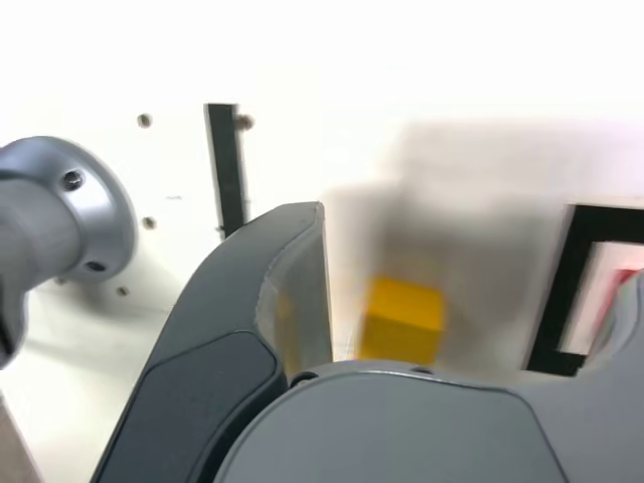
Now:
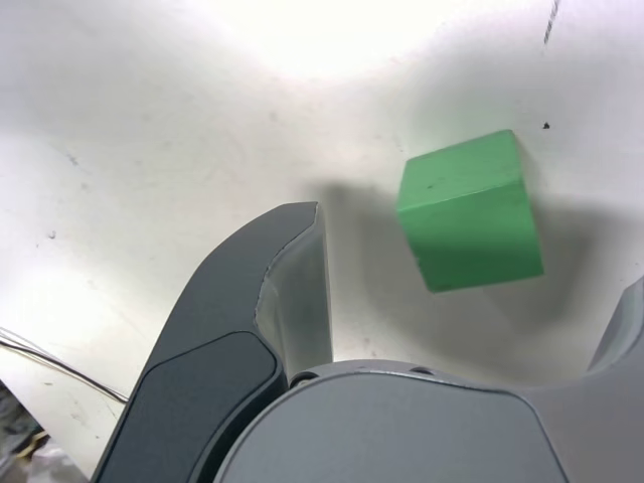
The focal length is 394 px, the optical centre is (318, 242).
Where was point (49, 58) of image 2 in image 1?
hidden
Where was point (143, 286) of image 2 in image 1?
out of view
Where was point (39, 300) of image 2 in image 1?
out of view
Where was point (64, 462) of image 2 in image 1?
out of view
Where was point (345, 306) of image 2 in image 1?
out of view
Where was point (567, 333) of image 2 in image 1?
out of view
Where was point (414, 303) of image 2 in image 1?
out of view
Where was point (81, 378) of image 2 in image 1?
out of view
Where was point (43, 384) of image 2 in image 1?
out of view
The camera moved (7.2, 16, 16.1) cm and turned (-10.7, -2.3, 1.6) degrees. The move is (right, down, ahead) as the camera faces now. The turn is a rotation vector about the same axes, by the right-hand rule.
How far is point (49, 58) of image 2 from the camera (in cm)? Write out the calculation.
Same point in image 1: hidden, so can't triangulate
Depth by eye ≈ 18.1 cm
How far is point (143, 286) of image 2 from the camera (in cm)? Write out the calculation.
Same point in image 1: out of view, so can't triangulate
Depth by eye ≈ 26.7 cm
